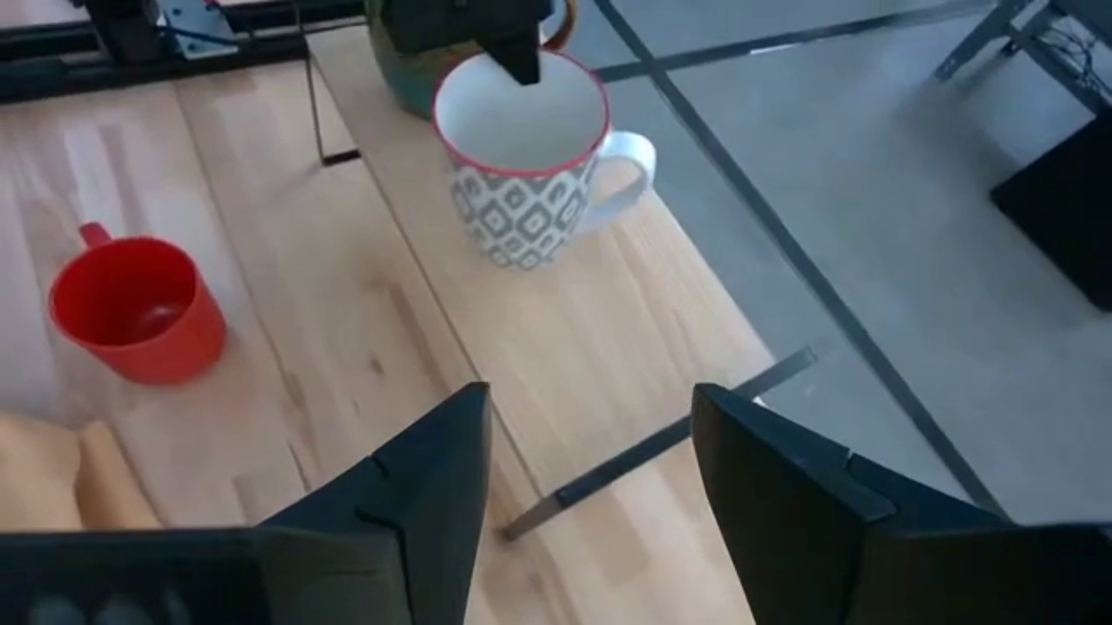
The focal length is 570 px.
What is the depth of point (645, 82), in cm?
203.1
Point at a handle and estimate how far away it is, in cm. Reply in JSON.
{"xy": [628, 146], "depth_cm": 28.0}
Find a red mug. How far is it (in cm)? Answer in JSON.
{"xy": [132, 304], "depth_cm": 42.4}
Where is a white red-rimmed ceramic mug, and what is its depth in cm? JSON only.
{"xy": [530, 138], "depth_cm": 30.1}
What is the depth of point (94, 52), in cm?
52.1
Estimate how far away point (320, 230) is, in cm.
51.7
